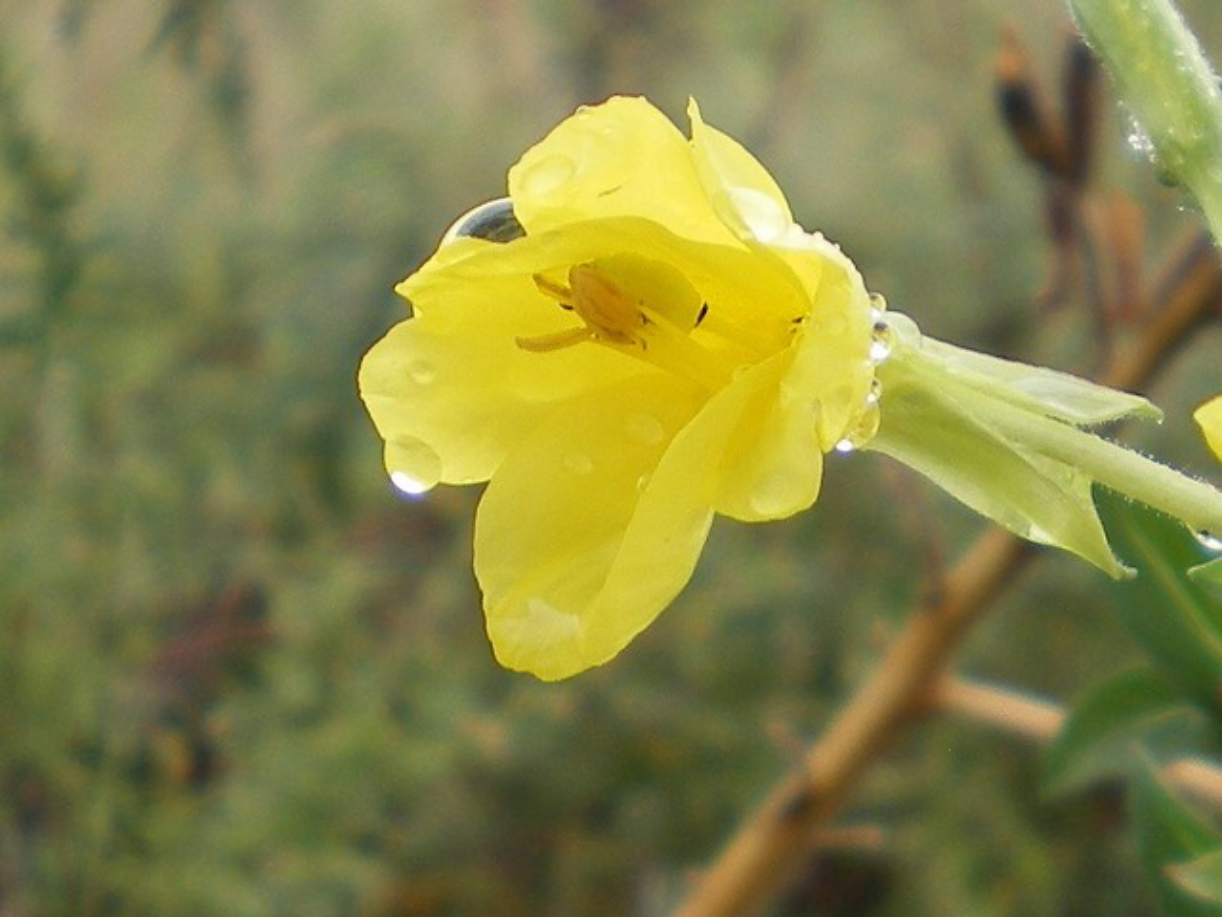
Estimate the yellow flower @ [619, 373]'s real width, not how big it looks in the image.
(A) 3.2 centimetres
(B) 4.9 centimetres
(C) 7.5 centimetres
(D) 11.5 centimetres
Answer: (A)
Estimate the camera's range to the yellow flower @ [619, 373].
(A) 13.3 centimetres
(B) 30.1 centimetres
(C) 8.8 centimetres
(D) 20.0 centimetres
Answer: (A)
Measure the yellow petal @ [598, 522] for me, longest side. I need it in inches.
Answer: 0.8 inches
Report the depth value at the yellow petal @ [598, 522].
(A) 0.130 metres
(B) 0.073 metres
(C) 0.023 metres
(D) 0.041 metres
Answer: (A)
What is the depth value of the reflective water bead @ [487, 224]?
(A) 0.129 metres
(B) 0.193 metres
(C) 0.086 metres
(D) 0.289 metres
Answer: (A)
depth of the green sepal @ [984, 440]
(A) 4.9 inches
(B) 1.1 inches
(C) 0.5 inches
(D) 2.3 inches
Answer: (A)
